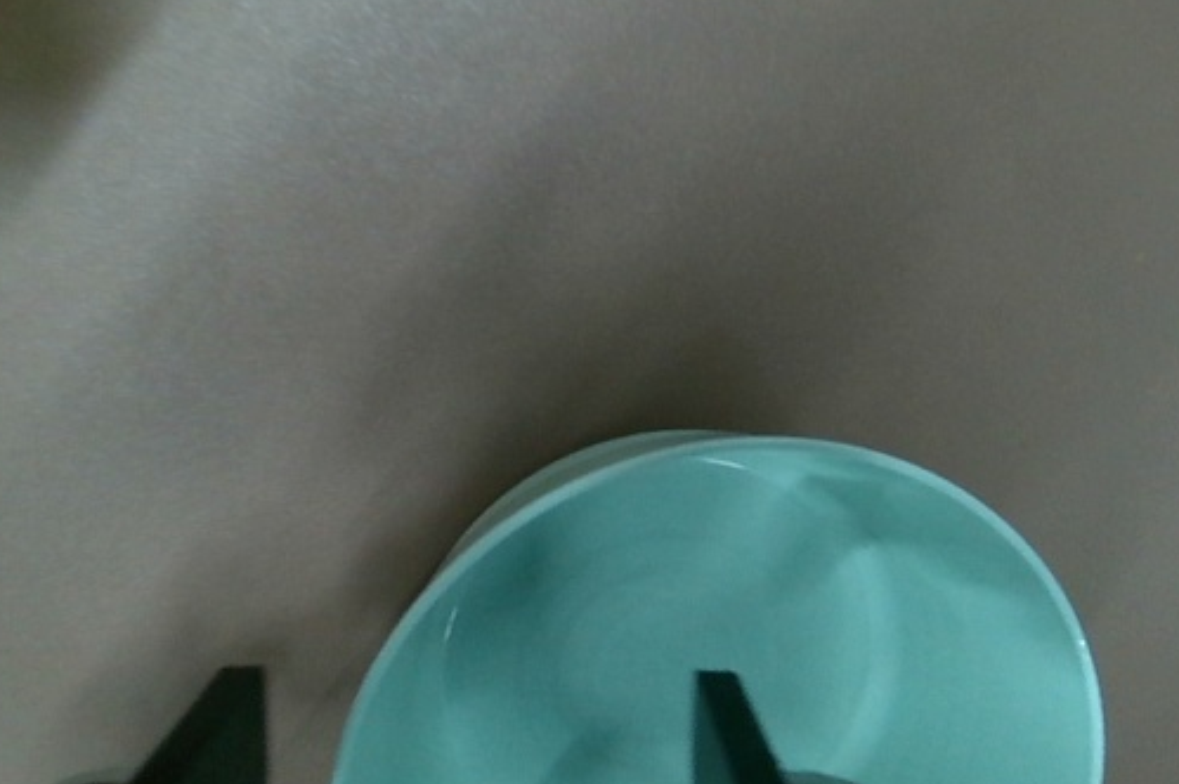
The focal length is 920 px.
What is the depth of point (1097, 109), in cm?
16.8
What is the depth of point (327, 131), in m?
0.152
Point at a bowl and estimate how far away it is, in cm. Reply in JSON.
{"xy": [769, 586], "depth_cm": 17.7}
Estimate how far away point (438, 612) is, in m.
0.166
